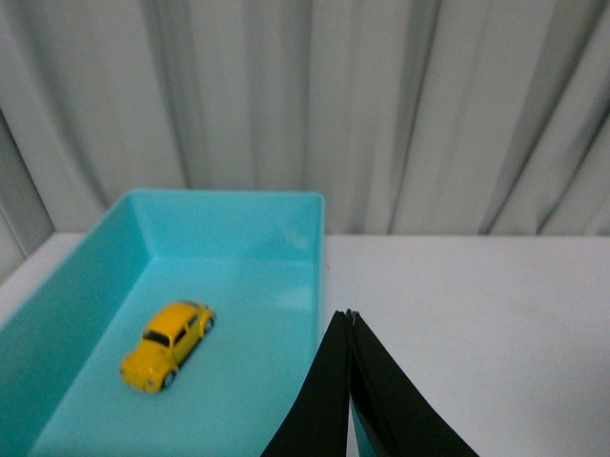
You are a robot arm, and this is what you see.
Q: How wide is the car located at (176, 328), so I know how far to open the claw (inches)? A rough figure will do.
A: My estimate is 2 inches.
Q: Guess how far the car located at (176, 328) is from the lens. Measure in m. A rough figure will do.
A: About 0.36 metres.
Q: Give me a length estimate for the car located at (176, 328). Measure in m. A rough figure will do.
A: About 0.10 metres.
